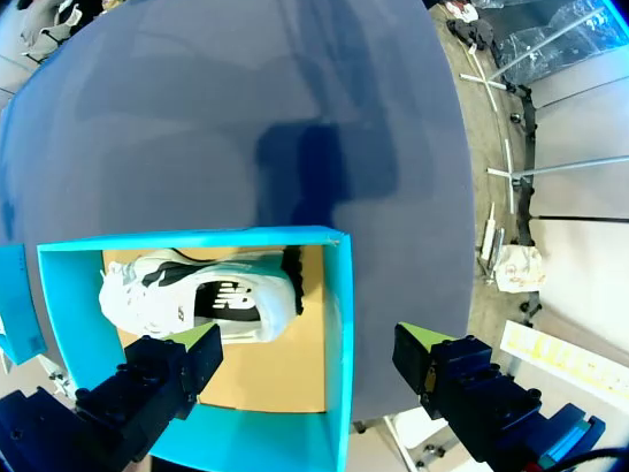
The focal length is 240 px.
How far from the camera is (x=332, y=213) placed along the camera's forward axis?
1.001 feet

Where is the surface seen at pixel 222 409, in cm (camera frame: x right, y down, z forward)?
(-15.0, 28.7, 30.6)

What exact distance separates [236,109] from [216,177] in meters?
0.099

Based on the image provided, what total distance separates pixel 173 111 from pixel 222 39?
0.482 ft

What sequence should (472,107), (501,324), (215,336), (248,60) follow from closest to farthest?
(215,336) → (248,60) → (472,107) → (501,324)

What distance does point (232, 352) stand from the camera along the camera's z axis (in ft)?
1.000

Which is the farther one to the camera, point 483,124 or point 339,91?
point 483,124

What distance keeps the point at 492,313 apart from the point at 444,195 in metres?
1.405

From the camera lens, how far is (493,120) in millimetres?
1092

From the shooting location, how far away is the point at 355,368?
32.3 cm

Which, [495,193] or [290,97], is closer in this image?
[290,97]

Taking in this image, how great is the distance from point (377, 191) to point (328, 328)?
0.602 ft

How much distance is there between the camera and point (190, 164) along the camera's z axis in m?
0.291

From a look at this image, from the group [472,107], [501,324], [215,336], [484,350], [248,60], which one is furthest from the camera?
[501,324]

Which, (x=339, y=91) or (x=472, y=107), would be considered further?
(x=472, y=107)

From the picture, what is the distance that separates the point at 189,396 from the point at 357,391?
340 millimetres

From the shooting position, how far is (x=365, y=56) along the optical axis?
0.293 m

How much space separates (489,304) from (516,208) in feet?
2.059

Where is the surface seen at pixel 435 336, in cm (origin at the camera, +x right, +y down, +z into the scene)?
(5.1, 4.2, 8.7)

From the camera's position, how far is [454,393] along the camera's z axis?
5.3cm

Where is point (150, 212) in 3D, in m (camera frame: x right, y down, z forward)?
(-0.236, -0.034, 0.291)

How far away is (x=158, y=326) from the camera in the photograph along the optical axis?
199 millimetres

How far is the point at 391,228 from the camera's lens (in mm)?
310
